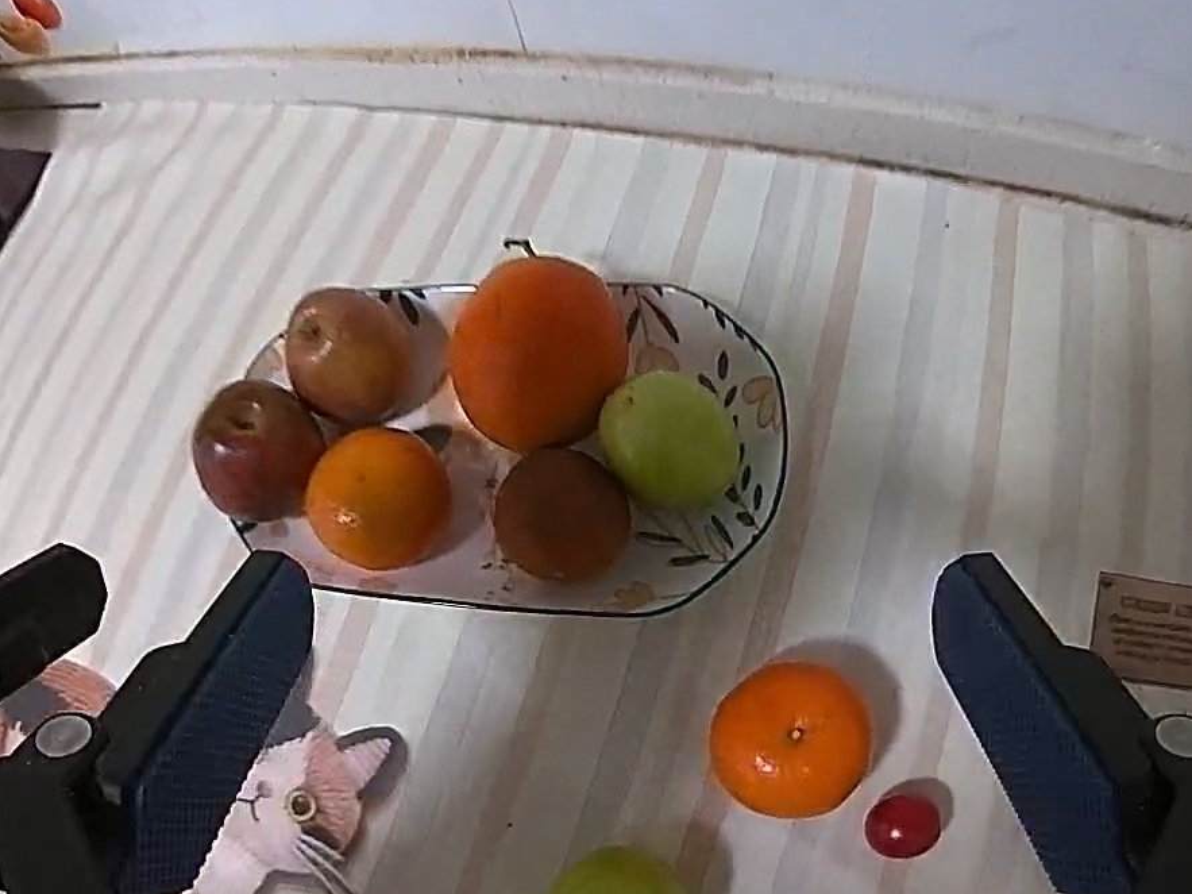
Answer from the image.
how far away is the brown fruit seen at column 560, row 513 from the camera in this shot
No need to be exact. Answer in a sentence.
The distance between the camera and the brown fruit seen at column 560, row 513 comes out to 322 millimetres.
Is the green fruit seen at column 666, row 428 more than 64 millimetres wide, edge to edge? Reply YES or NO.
NO
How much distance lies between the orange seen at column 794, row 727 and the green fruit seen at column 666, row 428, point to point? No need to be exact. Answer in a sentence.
Measured in 3D, the distance from the orange seen at column 794, row 727 to the green fruit seen at column 666, row 428 is 125 millimetres.
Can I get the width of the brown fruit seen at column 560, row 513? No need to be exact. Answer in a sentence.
To grasp the brown fruit seen at column 560, row 513, the gripper must open about 54 millimetres.
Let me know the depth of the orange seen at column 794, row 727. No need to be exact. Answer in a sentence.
The z-distance from the camera to the orange seen at column 794, row 727 is 275 millimetres.
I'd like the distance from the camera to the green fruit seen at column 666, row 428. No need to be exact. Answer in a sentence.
The green fruit seen at column 666, row 428 is at a depth of 323 millimetres.
